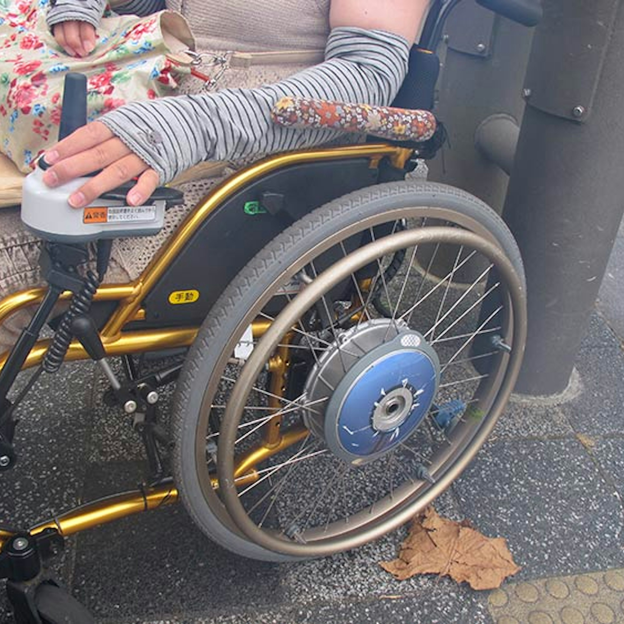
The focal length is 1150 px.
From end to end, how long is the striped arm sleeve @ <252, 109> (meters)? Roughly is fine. 0.4 m
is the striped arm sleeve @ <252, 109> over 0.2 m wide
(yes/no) no
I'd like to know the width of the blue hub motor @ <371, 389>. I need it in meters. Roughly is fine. 0.2 m
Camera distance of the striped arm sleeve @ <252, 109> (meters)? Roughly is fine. 1.6 m
